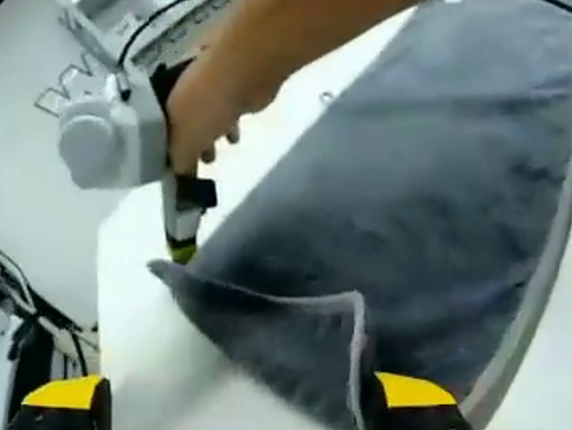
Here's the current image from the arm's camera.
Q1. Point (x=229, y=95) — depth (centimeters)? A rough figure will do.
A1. 21 cm

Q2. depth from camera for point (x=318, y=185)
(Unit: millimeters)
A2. 326 mm

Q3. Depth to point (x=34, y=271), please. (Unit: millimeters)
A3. 2089 mm

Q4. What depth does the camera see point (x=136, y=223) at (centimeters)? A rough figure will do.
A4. 67 cm

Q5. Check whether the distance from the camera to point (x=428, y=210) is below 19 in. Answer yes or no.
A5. yes

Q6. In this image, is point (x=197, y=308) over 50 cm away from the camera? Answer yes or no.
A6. no

